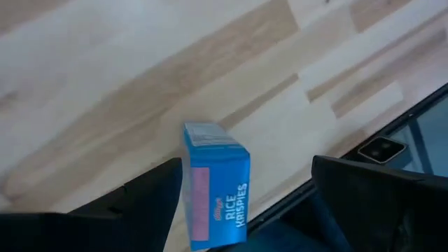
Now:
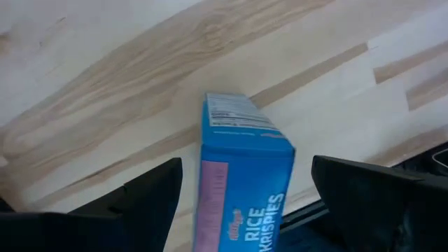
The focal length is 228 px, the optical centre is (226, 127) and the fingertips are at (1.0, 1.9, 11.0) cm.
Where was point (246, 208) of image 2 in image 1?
[223, 196]
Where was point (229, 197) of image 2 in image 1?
[212, 190]
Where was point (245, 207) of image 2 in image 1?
[223, 195]
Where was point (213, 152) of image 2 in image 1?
[198, 162]
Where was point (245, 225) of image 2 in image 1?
[224, 208]
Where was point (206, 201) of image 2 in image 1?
[196, 194]
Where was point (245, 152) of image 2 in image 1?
[217, 161]
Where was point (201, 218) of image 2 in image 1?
[194, 206]
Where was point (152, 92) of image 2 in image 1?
[140, 127]
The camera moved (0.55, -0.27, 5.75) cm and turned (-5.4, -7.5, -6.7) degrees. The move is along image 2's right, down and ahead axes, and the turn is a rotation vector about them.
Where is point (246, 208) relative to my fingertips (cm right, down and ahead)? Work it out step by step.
In image 1: (223, 196)
Lens distortion: small
Corrected for the turn = (223, 196) rotated by (5.4, 7.5, 6.7) degrees = (246, 174)
Parallax in y = 174 - 208 = -34 px
Pixels from centre = 174 - 127 = 47 px
Depth = (focal length * move down - pixels from centre * move ahead) / parallax = (228 * (-0.27) - 47 * 5.75) / (-34) = (-61.56 - 270.25) / (-34) = -331.81 / (-34) = 9.8 cm
Right of the camera = (x - centre x) * depth / focal length = (246 - 226) * 9.8 / 228 = 0.9 cm
Down from the camera = (y - centre y) * depth / focal length = (208 - 127) * 9.8 / 228 = 3.5 cm
From the fingertips = (right, down, depth) - fingertips = (0.9, 3.5, 9.8) - (1.0, 1.9, 11.0) = (-0.1, 1.6, -1.2) cm
Would the fingertips close on that exact spot? maybe
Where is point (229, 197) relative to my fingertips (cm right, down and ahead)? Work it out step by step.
In image 1: (212, 190)
Lens distortion: small
Corrected for the turn = (212, 190) rotated by (5.4, 7.5, 6.7) degrees = (236, 167)
Parallax in y = 167 - 197 = -30 px
Pixels from centre = 167 - 127 = 40 px
Depth = (focal length * move down - pixels from centre * move ahead) / parallax = (228 * (-0.27) - 40 * 5.75) / (-30) = (-61.56 - 230) / (-30) = -291.56 / (-30) = 9.7 cm
Right of the camera = (x - centre x) * depth / focal length = (229 - 226) * 9.7 / 228 = 0.1 cm
Down from the camera = (y - centre y) * depth / focal length = (197 - 127) * 9.7 / 228 = 3.0 cm
From the fingertips = (right, down, depth) - fingertips = (0.1, 3.0, 9.7) - (1.0, 1.9, 11.0) = (-0.9, 1.1, -1.3) cm
Would the fingertips close on that exact spot? yes
